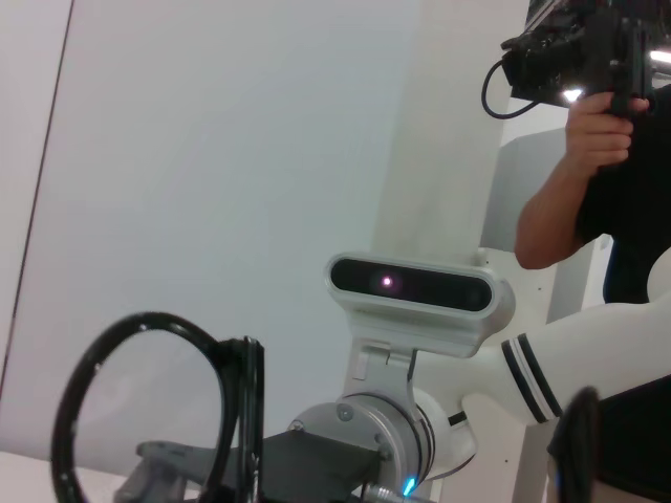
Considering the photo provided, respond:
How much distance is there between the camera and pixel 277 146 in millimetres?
724

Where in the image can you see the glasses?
[148, 320]

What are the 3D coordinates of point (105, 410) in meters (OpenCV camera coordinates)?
(-0.254, 0.178, 0.734)

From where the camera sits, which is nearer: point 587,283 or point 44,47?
point 44,47

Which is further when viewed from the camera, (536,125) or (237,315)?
(536,125)

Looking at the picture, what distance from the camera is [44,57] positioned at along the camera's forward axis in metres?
0.689

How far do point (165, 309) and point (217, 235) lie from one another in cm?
10.5

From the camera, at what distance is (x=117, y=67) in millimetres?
716

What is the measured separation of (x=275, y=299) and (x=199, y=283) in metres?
0.088

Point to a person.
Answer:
[613, 157]

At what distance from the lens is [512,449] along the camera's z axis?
1.699 meters

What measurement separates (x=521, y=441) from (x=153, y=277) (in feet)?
4.299

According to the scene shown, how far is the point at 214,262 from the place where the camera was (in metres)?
0.731

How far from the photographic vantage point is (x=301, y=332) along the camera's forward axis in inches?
28.90

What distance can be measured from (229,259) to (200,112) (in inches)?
6.64

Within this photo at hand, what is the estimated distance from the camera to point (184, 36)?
2.350 ft

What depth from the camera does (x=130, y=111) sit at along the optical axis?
0.720 m

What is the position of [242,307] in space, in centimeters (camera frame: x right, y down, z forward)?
(-9.9, 6.1, 73.3)

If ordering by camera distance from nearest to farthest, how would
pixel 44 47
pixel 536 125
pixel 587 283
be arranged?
pixel 44 47
pixel 587 283
pixel 536 125
